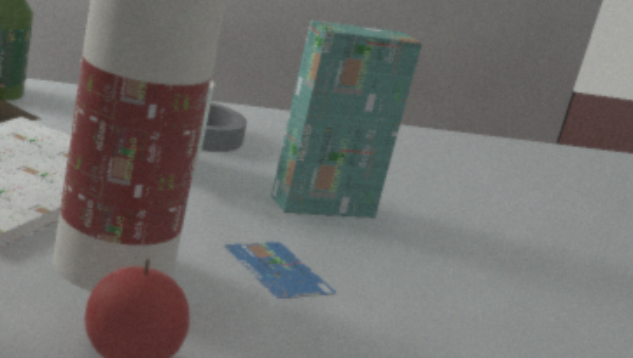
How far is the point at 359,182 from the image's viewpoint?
0.880 meters

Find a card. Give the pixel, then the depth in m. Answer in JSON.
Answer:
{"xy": [280, 269], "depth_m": 0.753}

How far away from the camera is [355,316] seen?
27.99 inches

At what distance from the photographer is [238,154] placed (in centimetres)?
98.2

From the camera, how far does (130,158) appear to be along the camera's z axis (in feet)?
2.033

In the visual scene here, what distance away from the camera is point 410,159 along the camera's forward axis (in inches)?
43.05

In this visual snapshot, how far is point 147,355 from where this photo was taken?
1.822ft

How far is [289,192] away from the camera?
85.7 cm
